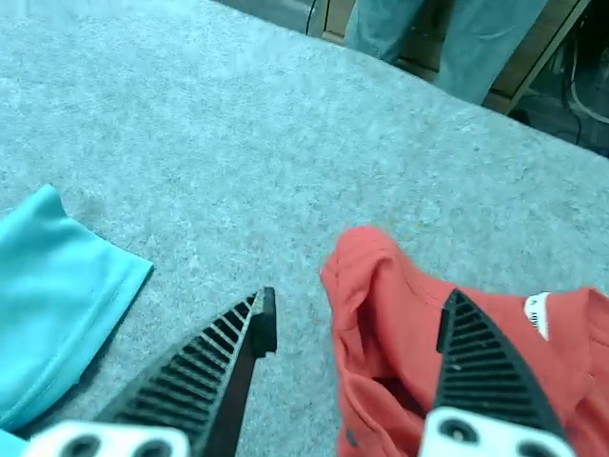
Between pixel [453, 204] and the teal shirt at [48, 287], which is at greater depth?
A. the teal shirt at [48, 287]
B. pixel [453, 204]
B
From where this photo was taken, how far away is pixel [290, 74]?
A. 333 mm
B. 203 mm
A
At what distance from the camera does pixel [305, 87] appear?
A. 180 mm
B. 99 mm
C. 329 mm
C
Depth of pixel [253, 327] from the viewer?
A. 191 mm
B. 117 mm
B
